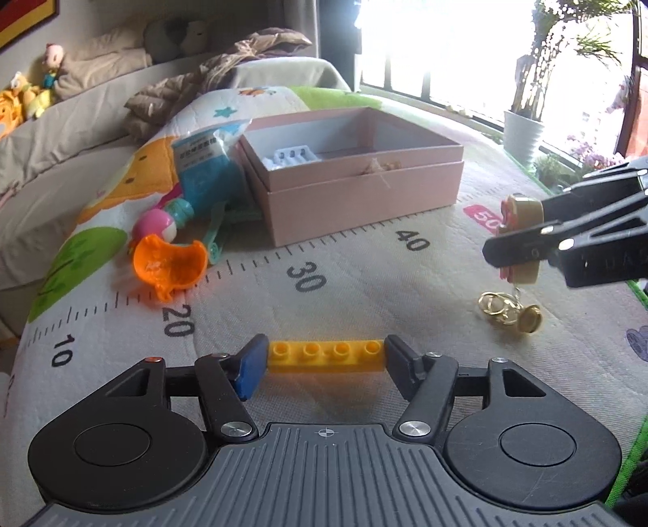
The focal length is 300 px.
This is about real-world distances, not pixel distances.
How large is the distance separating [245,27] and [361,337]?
1431 millimetres

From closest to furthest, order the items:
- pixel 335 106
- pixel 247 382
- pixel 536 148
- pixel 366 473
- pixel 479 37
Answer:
pixel 366 473 < pixel 247 382 < pixel 335 106 < pixel 536 148 < pixel 479 37

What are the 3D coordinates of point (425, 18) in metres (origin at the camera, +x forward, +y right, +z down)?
(2.114, 0.989, -2.451)

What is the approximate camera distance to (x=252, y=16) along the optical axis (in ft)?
3.198

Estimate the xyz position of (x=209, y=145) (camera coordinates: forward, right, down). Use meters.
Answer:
(0.270, -0.116, -0.122)

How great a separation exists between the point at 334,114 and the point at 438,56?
286.7 centimetres

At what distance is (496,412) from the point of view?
0.060 metres

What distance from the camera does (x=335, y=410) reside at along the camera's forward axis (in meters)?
0.147

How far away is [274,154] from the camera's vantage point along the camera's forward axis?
38.1cm

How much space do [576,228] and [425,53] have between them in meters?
3.211

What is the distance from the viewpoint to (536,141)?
1466mm

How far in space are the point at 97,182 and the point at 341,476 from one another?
894 mm

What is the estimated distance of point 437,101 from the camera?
256.1 cm

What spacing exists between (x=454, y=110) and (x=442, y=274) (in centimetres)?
267.9

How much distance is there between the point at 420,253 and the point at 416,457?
209 millimetres

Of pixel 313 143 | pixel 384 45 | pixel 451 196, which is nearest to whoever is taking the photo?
pixel 451 196

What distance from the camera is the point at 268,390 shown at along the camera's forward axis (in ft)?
0.513

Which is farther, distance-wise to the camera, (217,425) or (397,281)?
(397,281)

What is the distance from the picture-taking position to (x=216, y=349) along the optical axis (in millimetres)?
178

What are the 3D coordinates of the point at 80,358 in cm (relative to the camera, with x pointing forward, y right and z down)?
(15.4, -17.2, 6.4)

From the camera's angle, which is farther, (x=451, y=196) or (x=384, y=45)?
(x=384, y=45)

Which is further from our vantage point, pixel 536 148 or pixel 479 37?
pixel 479 37

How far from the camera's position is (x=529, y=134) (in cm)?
143.3
